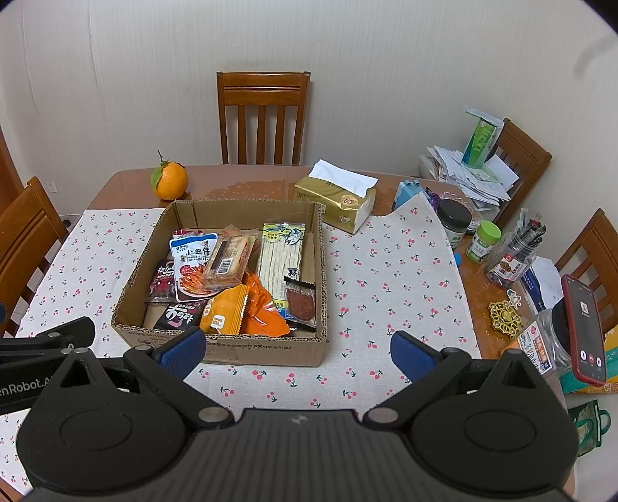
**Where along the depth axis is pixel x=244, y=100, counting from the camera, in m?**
It's about 1.056 m away.

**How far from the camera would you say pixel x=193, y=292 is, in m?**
About 0.374 m.

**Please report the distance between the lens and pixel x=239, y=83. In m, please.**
I'd estimate 1.001 m.

